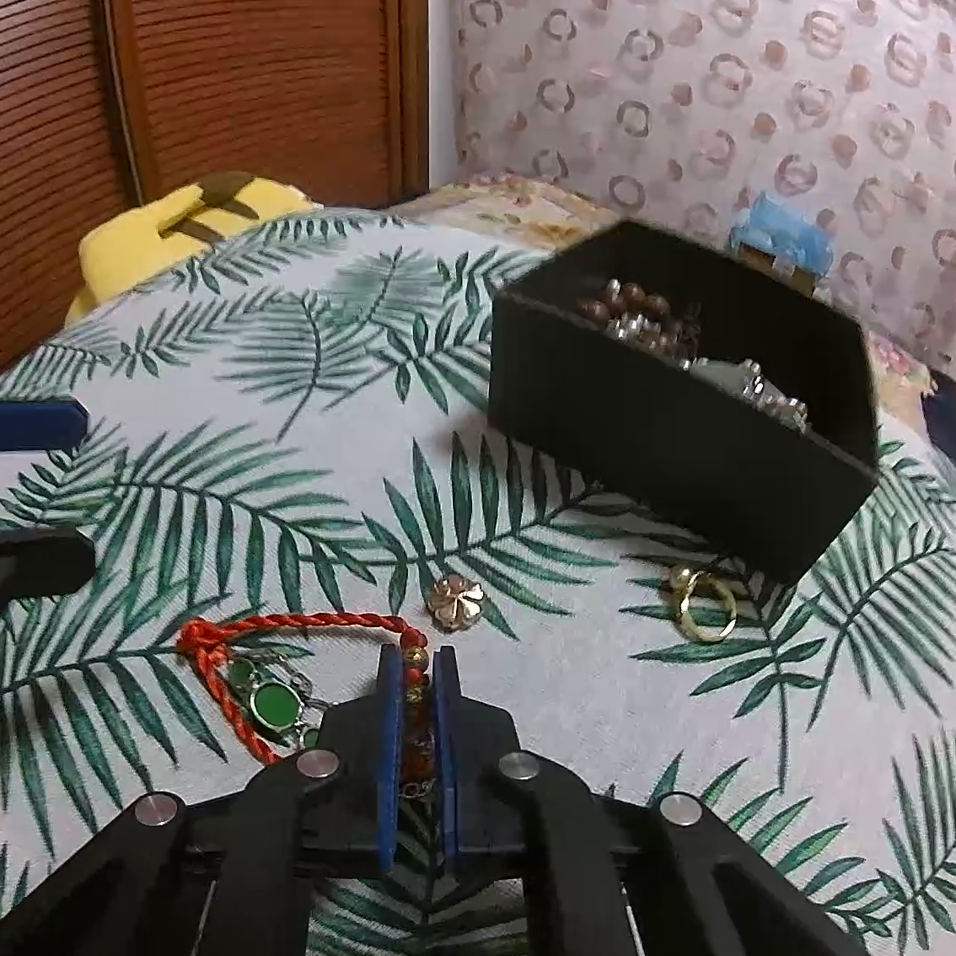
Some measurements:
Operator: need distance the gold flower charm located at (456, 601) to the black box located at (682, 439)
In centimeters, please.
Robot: 8.2 centimeters.
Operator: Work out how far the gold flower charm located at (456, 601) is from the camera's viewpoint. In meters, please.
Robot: 0.143 meters.
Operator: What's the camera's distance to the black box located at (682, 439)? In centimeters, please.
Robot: 13.7 centimeters.
